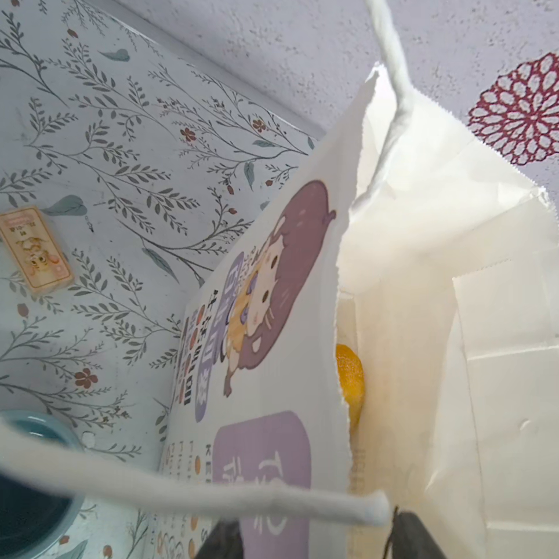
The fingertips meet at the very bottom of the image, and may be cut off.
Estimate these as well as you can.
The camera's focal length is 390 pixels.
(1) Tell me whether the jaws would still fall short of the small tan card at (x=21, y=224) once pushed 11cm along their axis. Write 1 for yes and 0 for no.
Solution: 1
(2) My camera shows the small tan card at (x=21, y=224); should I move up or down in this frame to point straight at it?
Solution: Move the hand up.
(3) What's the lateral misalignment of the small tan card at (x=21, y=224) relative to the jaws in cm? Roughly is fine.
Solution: It's 22cm to the left.
